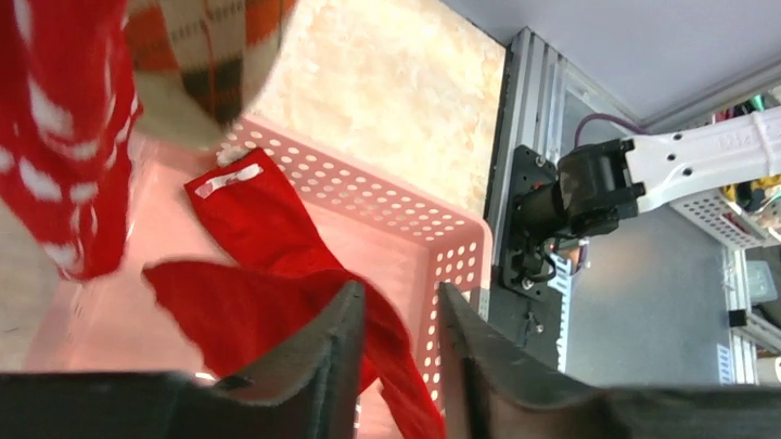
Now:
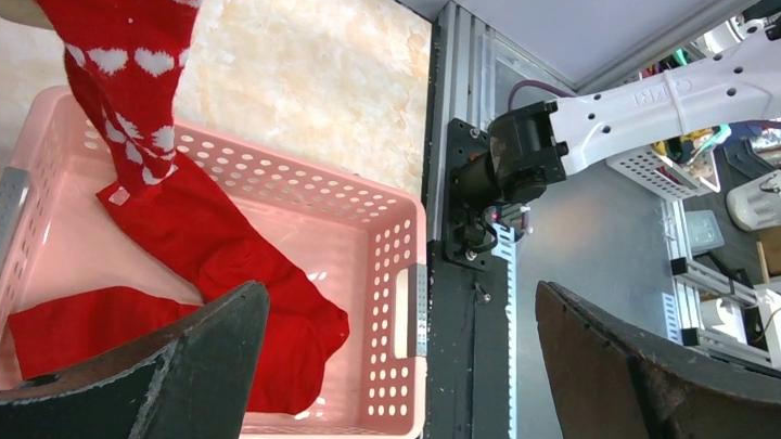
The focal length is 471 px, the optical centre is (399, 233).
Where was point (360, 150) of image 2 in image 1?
[428, 167]
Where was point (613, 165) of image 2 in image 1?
[676, 206]
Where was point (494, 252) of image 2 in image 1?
[550, 283]
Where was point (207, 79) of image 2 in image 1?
[291, 86]
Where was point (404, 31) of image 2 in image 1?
[478, 55]
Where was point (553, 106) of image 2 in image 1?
[630, 144]
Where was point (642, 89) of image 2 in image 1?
[728, 131]
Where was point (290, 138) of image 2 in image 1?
[362, 150]
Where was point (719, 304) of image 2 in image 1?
[778, 363]
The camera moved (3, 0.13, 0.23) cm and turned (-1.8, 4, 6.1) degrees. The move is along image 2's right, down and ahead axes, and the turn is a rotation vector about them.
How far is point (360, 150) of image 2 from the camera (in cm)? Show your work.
Match in image 1: (428, 167)
Lens distortion: small
With the camera's turn undone = (428, 167) rotated by (1.8, -4, -6.1) degrees = (387, 151)
Parallax in x = 387 - 360 = 27 px
Pixels from centre = 387 - 399 = -12 px
Depth = (focal length · move right - pixels from centre · move ahead) / parallax = (471 · 3 - (-12) · 0.23) / 27 = (1413 - (-2.76)) / 27 = 1415.76 / 27 = 52.4 cm
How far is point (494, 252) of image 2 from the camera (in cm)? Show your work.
Match in image 1: (550, 283)
Lens distortion: small
With the camera's turn undone = (550, 283) rotated by (1.8, -4, -6.1) degrees = (518, 253)
Parallax in x = 518 - 494 = 24 px
Pixels from centre = 518 - 399 = 119 px
Depth = (focal length · move right - pixels from centre · move ahead) / parallax = (471 · 3 - 119 · 0.23) / 24 = (1413 - 27.37) / 24 = 1385.63 / 24 = 57.7 cm
